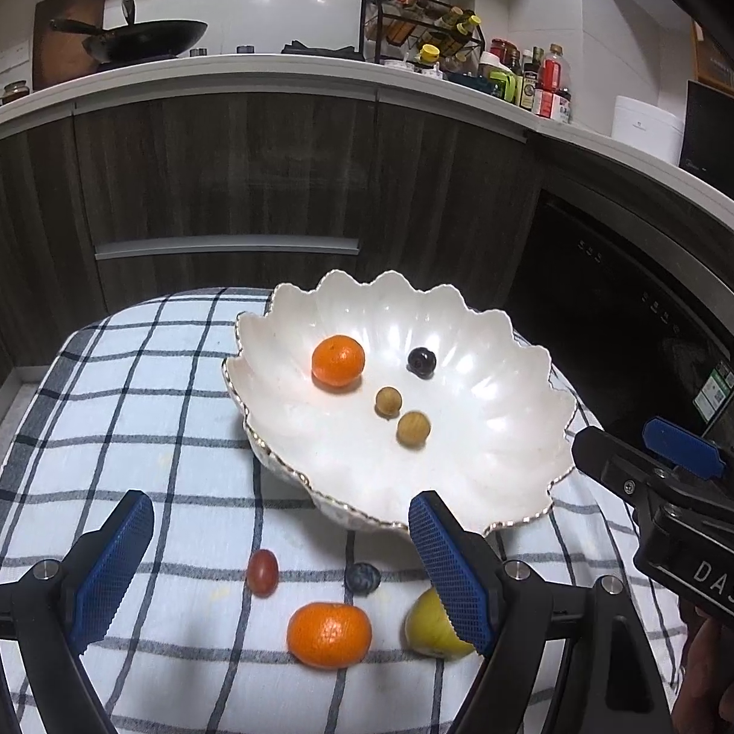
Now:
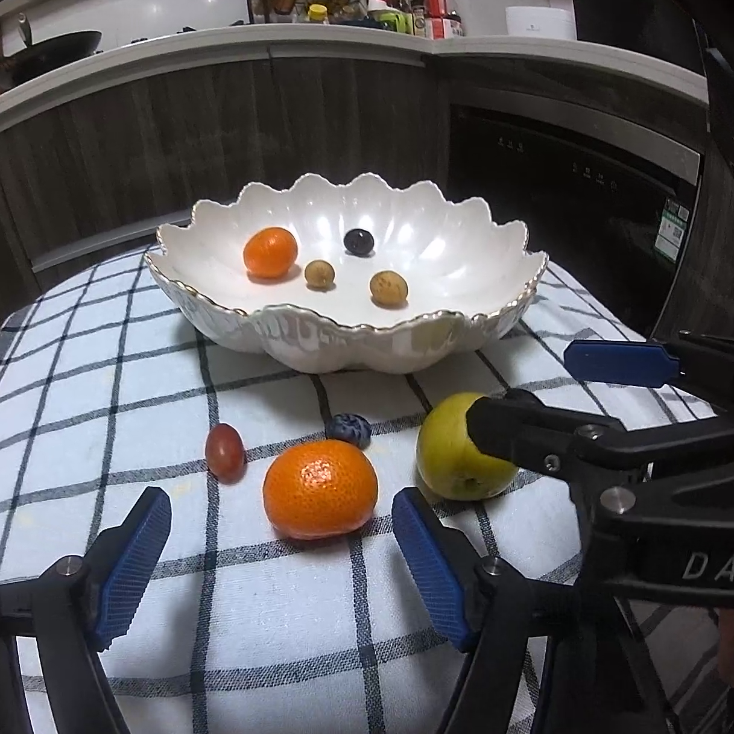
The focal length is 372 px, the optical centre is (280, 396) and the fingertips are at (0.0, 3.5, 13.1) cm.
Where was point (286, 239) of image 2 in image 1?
[356, 354]
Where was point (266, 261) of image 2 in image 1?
[333, 372]
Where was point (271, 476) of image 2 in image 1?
[296, 623]
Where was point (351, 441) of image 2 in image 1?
[363, 592]
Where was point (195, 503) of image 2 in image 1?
[230, 608]
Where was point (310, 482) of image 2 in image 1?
[322, 639]
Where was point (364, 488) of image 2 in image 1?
[358, 650]
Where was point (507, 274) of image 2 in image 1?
[544, 448]
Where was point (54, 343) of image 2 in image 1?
[115, 393]
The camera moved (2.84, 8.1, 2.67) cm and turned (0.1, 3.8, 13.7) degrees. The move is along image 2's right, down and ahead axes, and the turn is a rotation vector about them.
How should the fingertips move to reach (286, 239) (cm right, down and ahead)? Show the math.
In image 1: (356, 354)
Lens distortion: too large to triangulate
Estimated depth ≈ 27.9 cm
Right of the camera ≈ 0.5 cm
Down from the camera ≈ -12.6 cm
Offset = (right, down, depth) − fingertips = (0.5, -12.6, 27.9) − (0.0, 3.5, 13.1) = (0.5, -16.1, 14.8) cm
Between the fingers? no
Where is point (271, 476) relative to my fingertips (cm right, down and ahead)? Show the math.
In image 1: (296, 623)
Lens distortion: too large to triangulate
Estimated depth ≈ 13.5 cm
Right of the camera = (x − centre x) × depth / focal length = (271 − 280) × 13.5 / 372 = -0.3 cm
Down from the camera = (y − centre y) × depth / focal length = (476 − 396) × 13.5 / 372 = 2.9 cm
Offset = (right, down, depth) − fingertips = (-0.3, 2.9, 13.5) − (0.0, 3.5, 13.1) = (-0.3, -0.6, 0.4) cm
Between the fingers? maybe
